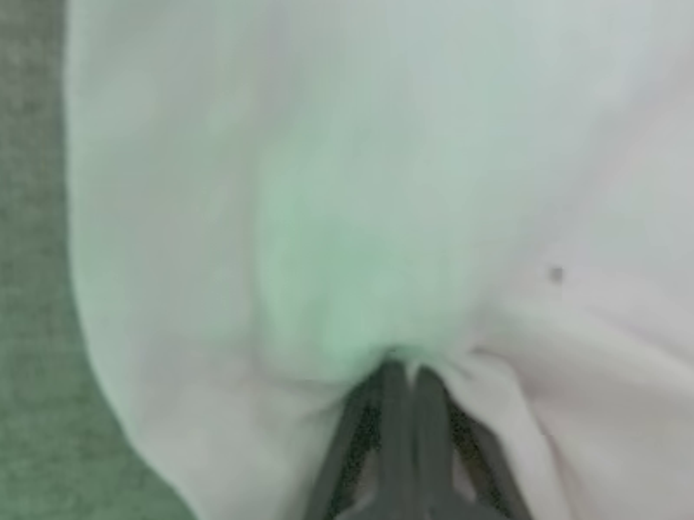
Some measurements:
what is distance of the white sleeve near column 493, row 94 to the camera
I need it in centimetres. About 8.9 cm.
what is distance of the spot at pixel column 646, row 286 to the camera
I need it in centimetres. About 9.7 cm.
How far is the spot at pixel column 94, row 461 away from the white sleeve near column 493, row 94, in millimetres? About 54 mm.
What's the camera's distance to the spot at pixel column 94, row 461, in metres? About 0.085 m.
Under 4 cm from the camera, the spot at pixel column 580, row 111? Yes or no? No.
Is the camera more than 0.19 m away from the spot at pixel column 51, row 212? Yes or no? No.
